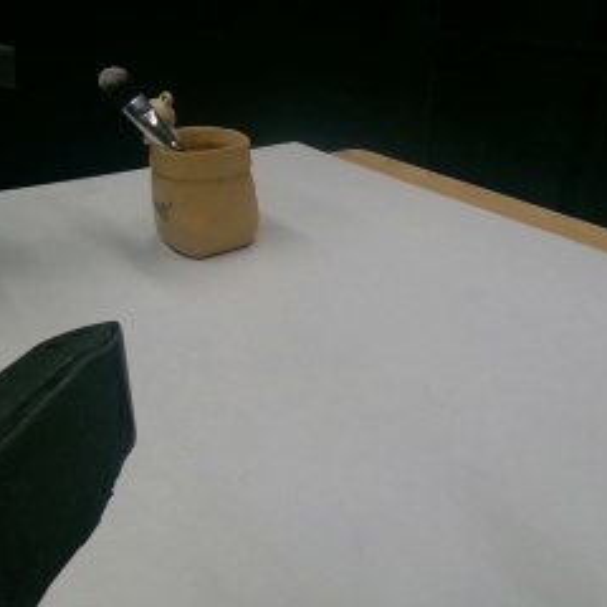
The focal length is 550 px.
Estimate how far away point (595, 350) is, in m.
0.306
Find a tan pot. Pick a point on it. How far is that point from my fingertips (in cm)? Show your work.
Where the fingertips would meet: at (391, 335), depth ≈ 11.2 cm
Tan pot: at (206, 206), depth ≈ 38.1 cm
Ahead = object depth − fingertip depth = 38.1 − 11.2 = 26.9 cm
Right of the fingertips ≈ -10.7 cm
Down from the fingertips ≈ -7.4 cm
Distance = √(ahead² + right² + down²) = √(26.9² + (-10.7)² + (-7.4)²) = 29.9 cm
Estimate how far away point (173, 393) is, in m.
0.268
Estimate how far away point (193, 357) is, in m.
0.295
